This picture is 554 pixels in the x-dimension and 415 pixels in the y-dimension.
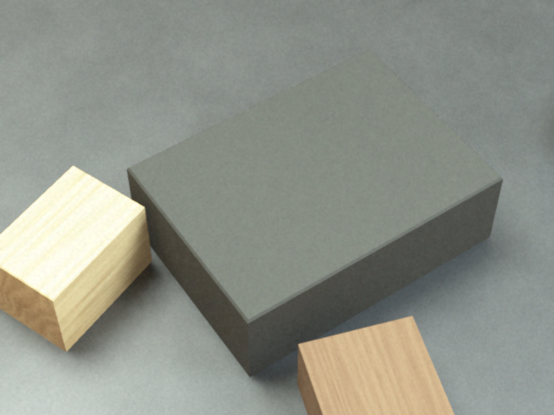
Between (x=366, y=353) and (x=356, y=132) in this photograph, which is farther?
(x=356, y=132)

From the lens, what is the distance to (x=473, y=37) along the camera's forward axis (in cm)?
52.6

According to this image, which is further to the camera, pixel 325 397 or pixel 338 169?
pixel 338 169

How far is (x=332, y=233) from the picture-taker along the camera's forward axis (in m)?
0.41

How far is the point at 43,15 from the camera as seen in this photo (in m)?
0.54

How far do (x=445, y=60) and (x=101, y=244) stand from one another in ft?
0.60

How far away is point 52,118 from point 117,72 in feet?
0.12

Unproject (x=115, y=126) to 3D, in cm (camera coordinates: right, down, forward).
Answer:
(-6.6, -3.3, 49.4)

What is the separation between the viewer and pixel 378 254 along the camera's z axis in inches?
16.29

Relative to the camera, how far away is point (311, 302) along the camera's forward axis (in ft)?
1.34

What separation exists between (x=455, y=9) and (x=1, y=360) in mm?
253

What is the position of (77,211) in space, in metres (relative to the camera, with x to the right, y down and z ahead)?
(-0.070, 0.001, 0.424)

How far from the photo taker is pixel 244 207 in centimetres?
42.1

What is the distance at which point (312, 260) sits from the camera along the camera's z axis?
40.7cm

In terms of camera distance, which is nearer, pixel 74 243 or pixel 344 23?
pixel 74 243

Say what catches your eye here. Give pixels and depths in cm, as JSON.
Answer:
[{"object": "box", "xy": [312, 207], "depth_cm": 42.2}]

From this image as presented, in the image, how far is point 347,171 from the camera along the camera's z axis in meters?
0.43

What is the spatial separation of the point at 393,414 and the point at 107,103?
0.638 feet
